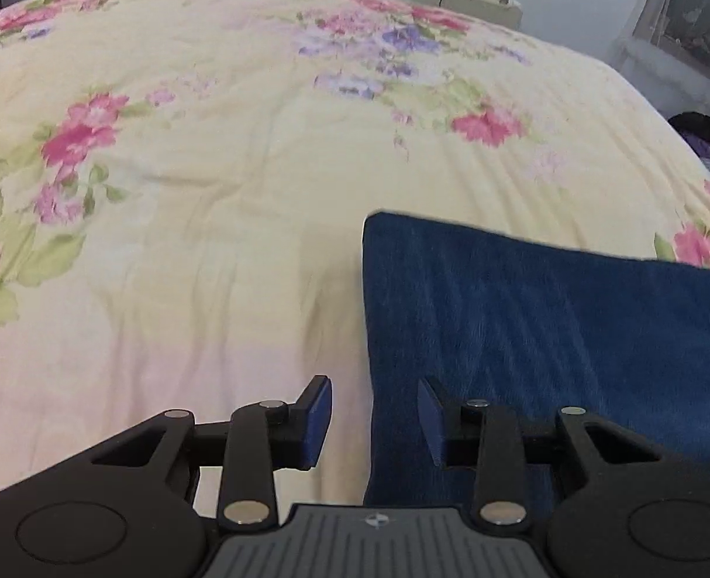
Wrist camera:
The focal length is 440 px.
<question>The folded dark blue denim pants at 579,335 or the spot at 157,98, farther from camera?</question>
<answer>the spot at 157,98</answer>
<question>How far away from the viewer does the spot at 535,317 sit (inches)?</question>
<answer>10.5 in</answer>
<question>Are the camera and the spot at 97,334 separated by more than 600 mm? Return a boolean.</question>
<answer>false</answer>
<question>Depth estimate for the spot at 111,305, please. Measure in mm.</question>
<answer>243 mm</answer>
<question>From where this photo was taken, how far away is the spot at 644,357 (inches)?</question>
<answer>10.2 in</answer>
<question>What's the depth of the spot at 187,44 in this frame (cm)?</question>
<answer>48.7 cm</answer>
